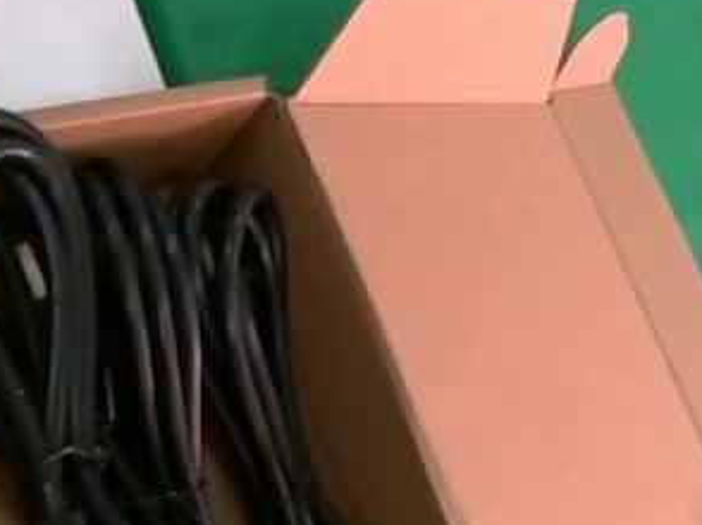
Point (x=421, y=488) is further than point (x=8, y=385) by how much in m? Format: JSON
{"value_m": 0.07}
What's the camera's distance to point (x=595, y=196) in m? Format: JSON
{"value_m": 0.41}
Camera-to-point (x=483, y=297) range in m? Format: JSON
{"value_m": 0.32}
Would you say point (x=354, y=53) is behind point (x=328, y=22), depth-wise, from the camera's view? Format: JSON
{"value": false}
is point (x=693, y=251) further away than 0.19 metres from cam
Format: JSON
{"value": true}
